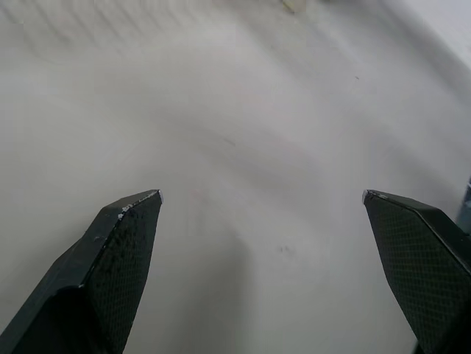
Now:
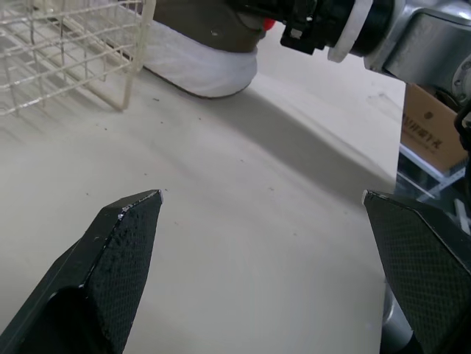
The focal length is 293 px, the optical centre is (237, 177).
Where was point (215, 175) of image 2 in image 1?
[326, 56]
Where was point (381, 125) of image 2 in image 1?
out of view
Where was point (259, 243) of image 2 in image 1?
[359, 117]
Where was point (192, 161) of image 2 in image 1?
[308, 37]
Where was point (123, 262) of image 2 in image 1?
on the gripper
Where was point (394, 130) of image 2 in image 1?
out of view
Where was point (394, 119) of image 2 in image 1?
out of view
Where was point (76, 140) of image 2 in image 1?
out of view
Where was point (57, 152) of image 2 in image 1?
out of view
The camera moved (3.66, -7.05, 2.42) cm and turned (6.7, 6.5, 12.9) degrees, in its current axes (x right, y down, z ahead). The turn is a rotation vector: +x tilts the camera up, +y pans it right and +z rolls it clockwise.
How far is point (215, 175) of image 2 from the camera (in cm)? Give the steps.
In image 1: (326, 56)
Lens distortion: small
Without the rotation = (326, 56) rotated by (-6.7, -6.5, -12.9) degrees = (265, 84)
Parallax in y = 84 - 175 = -91 px
Pixels from centre = 84 - 177 = -93 px
Depth = (focal length * move down - pixels from centre * move ahead) / parallax = (293 * (-7.05) - (-93) * 2.42) / (-91) = (-2065.65 - (-225.06)) / (-91) = -1840.59 / (-91) = 20.2 cm
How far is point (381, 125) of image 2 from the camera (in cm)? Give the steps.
In image 1: out of view, so can't triangulate
Estimated depth ~ 34.8 cm
